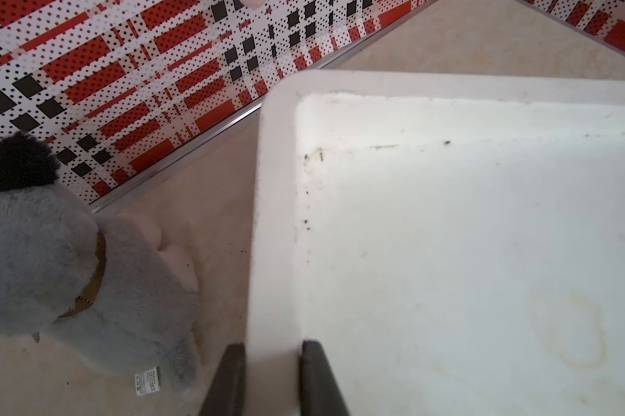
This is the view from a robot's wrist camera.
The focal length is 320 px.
Input: To grab the grey plush toy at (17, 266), do I steer left or right?
Output: left
Input: How far to go forward till I'm level with the grey plush toy?
Output: 10.3cm
